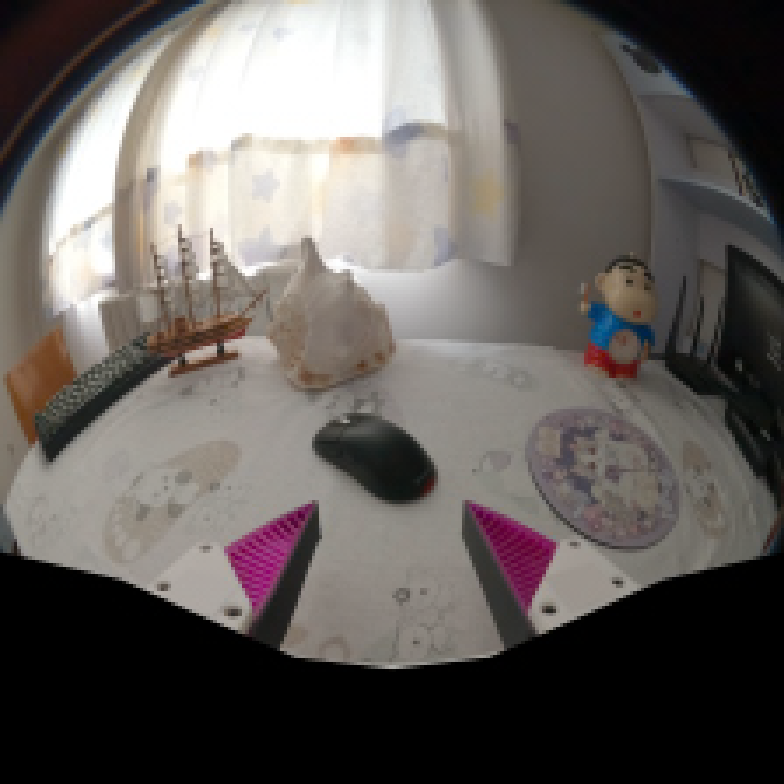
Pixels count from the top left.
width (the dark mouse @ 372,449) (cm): 5.6
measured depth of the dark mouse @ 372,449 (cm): 26.4
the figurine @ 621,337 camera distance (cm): 40.7
